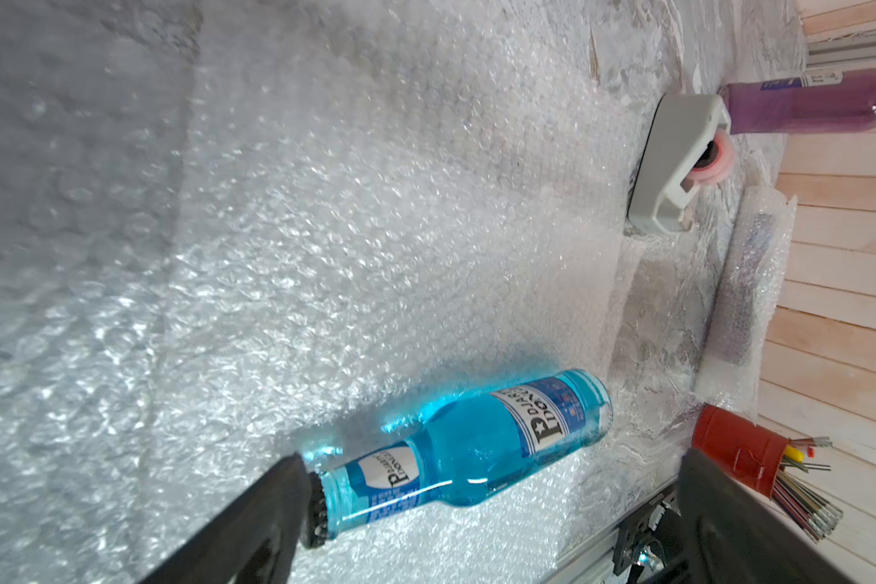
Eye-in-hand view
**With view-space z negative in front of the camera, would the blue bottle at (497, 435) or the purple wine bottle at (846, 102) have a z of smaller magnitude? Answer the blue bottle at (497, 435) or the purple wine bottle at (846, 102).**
the blue bottle

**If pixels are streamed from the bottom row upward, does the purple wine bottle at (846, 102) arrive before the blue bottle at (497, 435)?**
no

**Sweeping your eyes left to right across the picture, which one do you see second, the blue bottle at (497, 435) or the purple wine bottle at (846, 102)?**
the purple wine bottle

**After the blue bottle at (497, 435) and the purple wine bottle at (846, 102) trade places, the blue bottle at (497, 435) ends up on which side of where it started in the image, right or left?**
right

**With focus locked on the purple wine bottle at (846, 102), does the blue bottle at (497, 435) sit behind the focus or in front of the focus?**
in front of the focus

